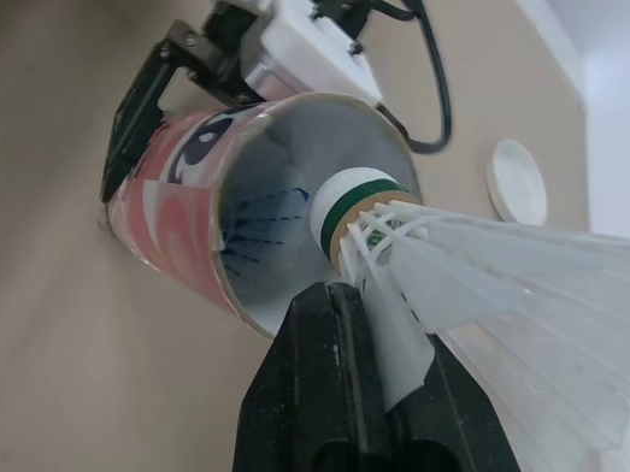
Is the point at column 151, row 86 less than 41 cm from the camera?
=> Yep.
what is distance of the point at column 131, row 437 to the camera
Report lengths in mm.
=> Roughly 214 mm.
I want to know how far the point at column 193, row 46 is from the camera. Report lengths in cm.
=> 19.3 cm or so.
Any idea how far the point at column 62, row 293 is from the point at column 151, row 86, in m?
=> 0.100 m or so.
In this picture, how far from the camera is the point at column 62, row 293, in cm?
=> The point at column 62, row 293 sits about 20.8 cm away.
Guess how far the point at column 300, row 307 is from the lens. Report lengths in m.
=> Close to 0.073 m.
